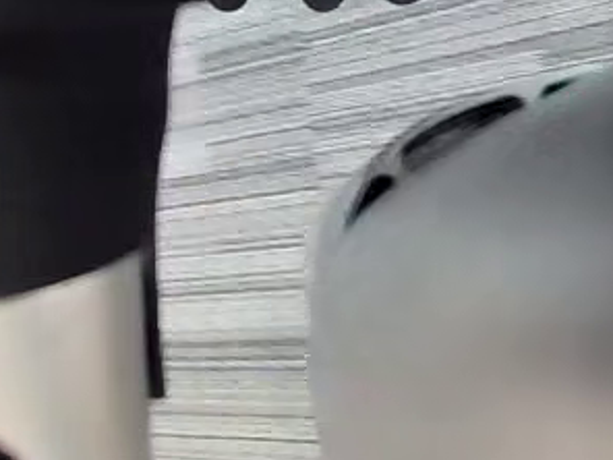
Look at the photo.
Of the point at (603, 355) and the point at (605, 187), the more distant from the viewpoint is the point at (603, 355).
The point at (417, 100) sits 61.9 centimetres from the camera.
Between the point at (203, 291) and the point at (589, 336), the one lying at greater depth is the point at (203, 291).
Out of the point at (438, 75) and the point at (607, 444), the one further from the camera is the point at (438, 75).
